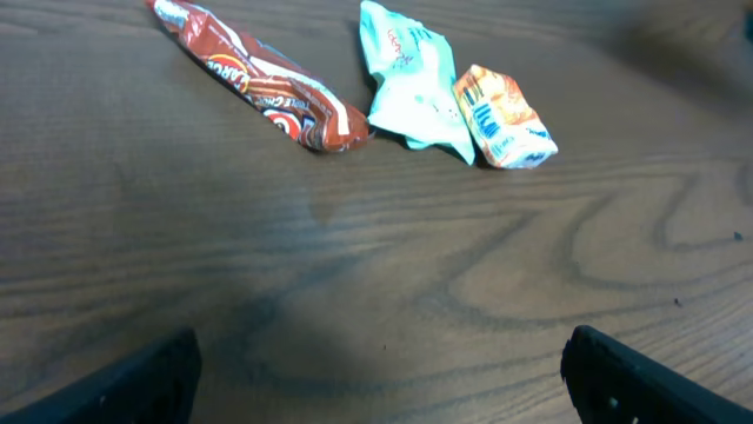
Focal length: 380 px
jaw alignment to the pale green packet at (x=406, y=51): 20 millimetres to the right; 56 millimetres up
the red snack bar at (x=322, y=123) L-R distance from jaws: 31 millimetres to the left
end effector to the red snack bar at (x=322, y=123) axial: 148 millimetres
gripper-frame vertical shift to the red snack bar at (x=322, y=123): 22 millimetres up
depth to the pale green packet at (x=406, y=51): 268 millimetres
